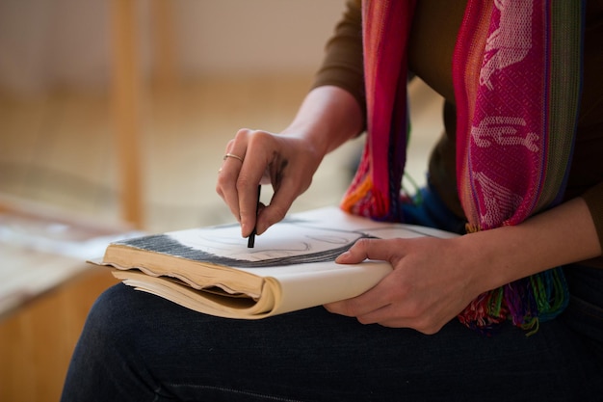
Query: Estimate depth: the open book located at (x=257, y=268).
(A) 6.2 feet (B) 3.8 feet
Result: (B)
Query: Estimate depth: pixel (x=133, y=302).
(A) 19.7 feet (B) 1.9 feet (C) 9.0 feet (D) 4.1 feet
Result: (D)
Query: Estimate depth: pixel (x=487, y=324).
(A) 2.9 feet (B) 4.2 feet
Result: (B)
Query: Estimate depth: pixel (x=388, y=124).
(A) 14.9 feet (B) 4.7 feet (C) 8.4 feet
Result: (B)
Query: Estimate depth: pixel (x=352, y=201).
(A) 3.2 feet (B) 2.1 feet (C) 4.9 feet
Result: (C)
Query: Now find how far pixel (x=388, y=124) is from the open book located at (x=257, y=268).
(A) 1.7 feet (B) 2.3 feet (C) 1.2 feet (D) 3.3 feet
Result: (C)
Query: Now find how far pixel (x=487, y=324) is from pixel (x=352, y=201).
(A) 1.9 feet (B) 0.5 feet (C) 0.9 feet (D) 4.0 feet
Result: (C)
